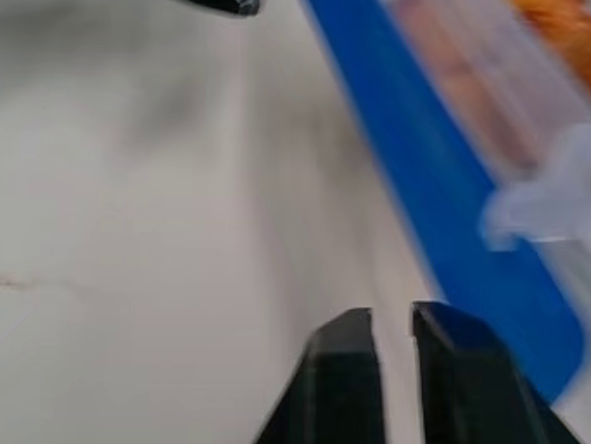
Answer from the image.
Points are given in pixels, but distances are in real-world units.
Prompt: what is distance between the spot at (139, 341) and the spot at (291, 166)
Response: The distance from the spot at (139, 341) to the spot at (291, 166) is 81 mm.

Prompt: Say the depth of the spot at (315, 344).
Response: The spot at (315, 344) sits 82 mm from the camera.

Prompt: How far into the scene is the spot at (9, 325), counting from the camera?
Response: The z-distance from the camera to the spot at (9, 325) is 193 mm.

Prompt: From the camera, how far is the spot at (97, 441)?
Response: From the viewpoint of this photo, the spot at (97, 441) is 165 mm away.

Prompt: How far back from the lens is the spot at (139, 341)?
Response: Seen from the camera, the spot at (139, 341) lies at a depth of 186 mm.

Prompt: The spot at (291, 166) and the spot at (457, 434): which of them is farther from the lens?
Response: Looking at the spot at (291, 166) and the spot at (457, 434), the one further back is the spot at (291, 166).

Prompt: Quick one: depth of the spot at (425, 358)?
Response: In camera coordinates, the spot at (425, 358) has a depth of 81 mm.

